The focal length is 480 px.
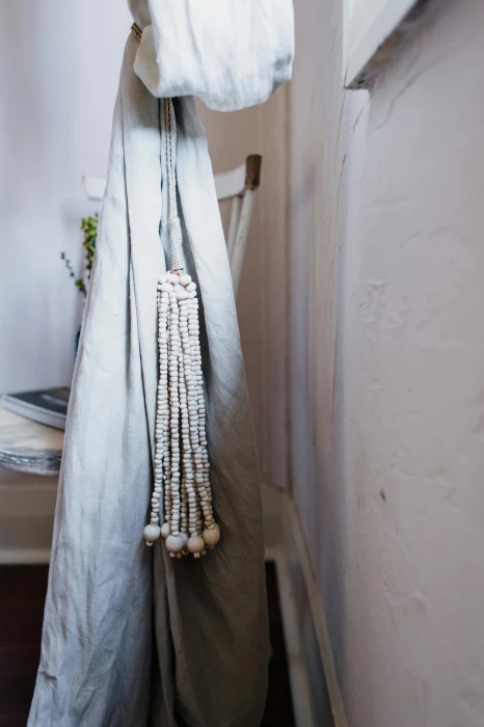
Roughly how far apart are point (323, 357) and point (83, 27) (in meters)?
0.86

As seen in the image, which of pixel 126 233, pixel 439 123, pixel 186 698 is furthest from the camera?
pixel 186 698

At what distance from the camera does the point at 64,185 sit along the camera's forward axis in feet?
3.30

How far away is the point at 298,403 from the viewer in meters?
0.92

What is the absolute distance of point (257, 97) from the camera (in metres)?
0.41

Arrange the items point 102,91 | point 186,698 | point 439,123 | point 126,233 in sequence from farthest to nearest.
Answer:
point 102,91 → point 186,698 → point 126,233 → point 439,123

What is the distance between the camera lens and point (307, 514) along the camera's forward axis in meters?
0.82

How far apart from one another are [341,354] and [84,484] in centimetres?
30

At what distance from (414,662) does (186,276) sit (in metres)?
0.36

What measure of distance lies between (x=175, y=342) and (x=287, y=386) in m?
0.58

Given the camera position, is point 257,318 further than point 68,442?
Yes

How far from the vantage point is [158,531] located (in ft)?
1.63

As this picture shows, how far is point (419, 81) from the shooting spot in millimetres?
292

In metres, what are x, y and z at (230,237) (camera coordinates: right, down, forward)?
(-0.02, -0.22, 0.81)

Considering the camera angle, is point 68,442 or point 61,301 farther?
point 61,301

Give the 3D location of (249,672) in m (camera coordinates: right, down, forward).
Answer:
(0.01, 0.35, 0.56)

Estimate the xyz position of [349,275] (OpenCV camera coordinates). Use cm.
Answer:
(11, -9, 48)

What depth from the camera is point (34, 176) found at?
994mm

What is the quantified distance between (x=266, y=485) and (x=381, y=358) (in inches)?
31.3

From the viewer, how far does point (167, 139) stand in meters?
0.47

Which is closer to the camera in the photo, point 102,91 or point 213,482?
point 213,482

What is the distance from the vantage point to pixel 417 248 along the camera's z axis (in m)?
0.30

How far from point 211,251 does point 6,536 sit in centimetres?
96
